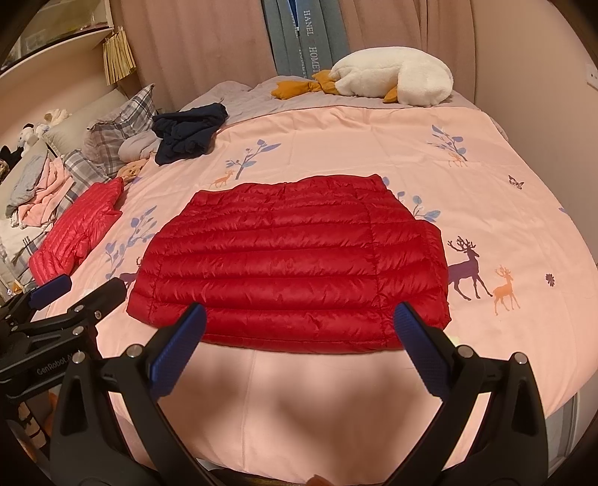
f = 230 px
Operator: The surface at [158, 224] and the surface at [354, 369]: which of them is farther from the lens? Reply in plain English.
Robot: Farther: the surface at [158, 224]
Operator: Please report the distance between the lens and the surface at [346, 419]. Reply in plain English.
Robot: Depth: 18.0cm.
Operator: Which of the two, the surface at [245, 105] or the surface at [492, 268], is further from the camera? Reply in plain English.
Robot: The more distant is the surface at [245, 105].
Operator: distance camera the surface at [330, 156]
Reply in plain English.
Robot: Around 55.1cm.
